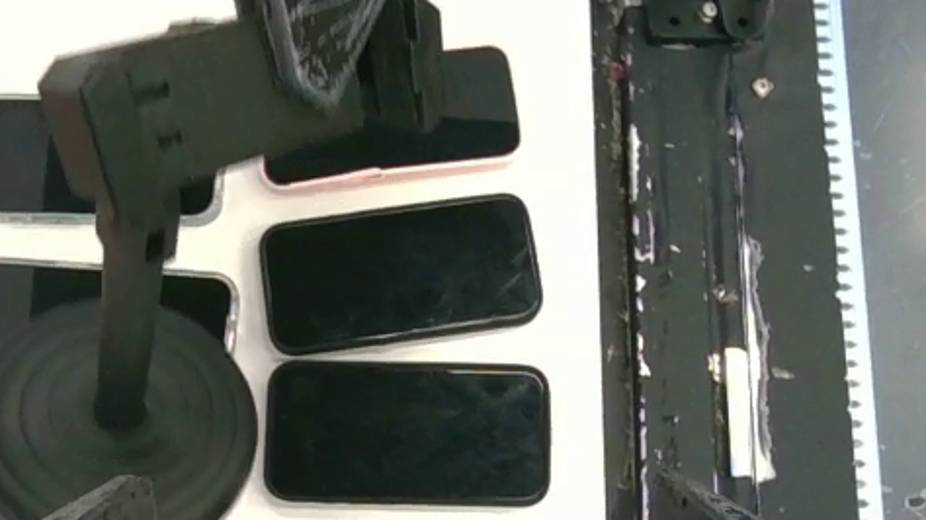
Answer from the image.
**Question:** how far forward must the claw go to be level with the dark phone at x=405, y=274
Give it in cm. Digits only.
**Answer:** 26.2

